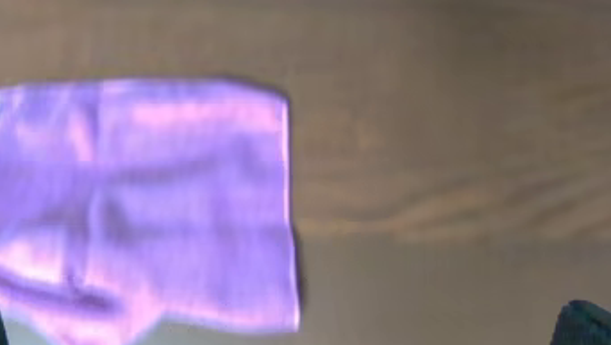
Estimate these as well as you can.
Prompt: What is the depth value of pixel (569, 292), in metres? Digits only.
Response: 0.466

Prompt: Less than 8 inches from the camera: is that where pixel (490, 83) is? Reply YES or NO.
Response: NO.

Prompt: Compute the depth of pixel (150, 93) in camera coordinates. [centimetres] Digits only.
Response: 45.2

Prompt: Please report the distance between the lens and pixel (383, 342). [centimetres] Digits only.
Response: 44.6

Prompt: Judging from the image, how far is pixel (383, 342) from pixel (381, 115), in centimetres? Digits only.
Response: 17.5

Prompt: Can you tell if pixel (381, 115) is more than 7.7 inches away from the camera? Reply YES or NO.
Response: YES.

